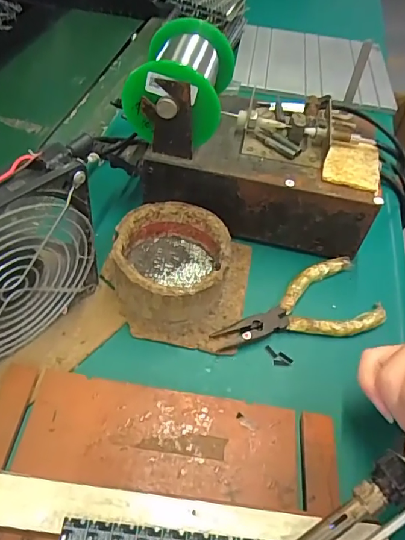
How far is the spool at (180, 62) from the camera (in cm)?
33.9
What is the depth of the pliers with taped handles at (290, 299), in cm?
32.2
